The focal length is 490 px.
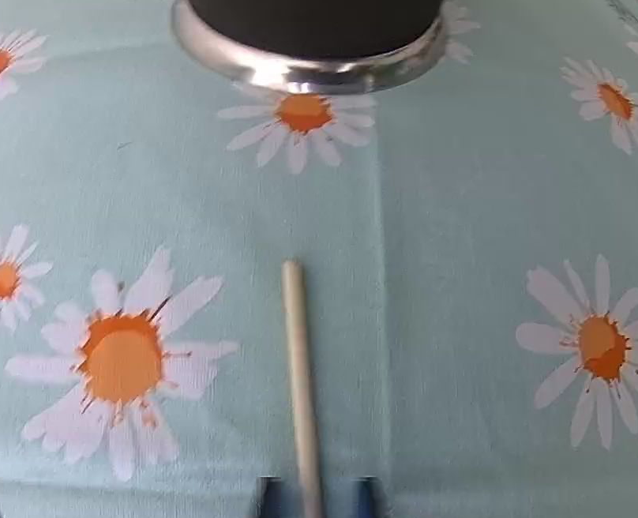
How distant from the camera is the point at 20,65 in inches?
6.94

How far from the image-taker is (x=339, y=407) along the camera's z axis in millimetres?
130

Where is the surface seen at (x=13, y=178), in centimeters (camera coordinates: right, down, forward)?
(-10.9, -3.5, 15.2)

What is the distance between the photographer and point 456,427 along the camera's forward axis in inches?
5.13

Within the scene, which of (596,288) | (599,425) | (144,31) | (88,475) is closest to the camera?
(88,475)

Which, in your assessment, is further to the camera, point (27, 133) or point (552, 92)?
point (552, 92)

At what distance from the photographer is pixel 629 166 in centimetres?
18.5

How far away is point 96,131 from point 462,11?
0.568 feet

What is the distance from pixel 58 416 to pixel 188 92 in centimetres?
12.1

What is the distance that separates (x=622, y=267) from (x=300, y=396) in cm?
13.1

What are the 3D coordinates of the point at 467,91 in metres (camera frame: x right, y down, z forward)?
(0.059, -0.071, 0.186)

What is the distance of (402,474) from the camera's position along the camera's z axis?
12.3 cm

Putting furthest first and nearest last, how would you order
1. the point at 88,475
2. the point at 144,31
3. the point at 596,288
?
the point at 144,31 → the point at 596,288 → the point at 88,475

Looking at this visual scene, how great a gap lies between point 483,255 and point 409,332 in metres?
0.039

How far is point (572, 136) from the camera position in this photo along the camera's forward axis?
0.608 ft

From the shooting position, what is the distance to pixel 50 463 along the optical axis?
4.51 inches

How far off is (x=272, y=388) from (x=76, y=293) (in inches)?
2.64

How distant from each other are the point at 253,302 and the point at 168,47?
118 mm

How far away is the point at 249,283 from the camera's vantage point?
0.142 metres

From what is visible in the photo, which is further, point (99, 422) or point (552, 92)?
point (552, 92)

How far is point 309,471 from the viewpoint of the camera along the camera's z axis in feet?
0.399

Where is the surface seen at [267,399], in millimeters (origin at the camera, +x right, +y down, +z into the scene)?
(-14, 38, 129)

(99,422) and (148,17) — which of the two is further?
(148,17)
